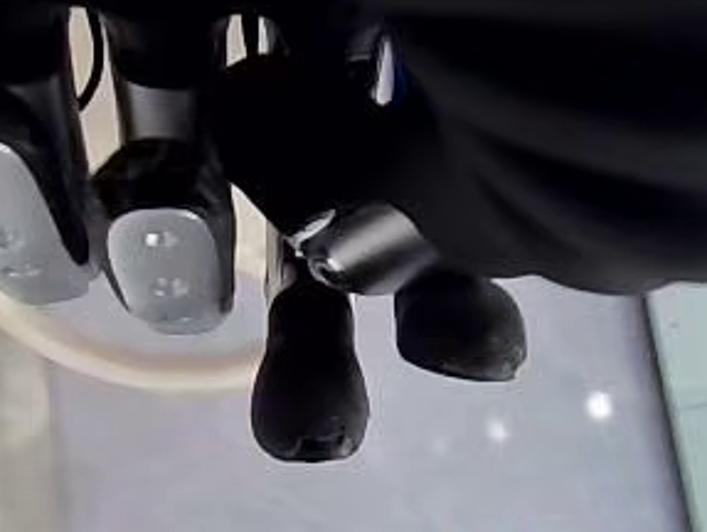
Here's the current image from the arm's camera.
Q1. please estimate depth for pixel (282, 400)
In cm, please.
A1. 10.3 centimeters.

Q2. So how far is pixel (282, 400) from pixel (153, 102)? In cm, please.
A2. ~4.3 centimeters

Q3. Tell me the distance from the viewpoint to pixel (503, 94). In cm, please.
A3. Approximately 5.9 centimeters.

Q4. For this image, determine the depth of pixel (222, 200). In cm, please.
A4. About 9.2 centimeters.

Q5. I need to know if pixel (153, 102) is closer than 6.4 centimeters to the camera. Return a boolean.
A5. false

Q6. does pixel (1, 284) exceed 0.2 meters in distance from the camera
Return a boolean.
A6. false

